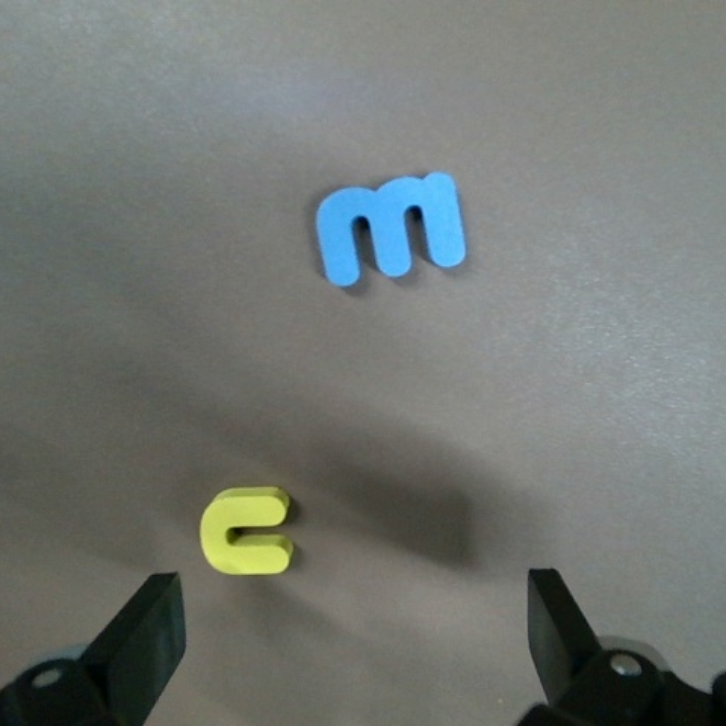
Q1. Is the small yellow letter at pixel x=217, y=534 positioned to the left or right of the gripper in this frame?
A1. Left

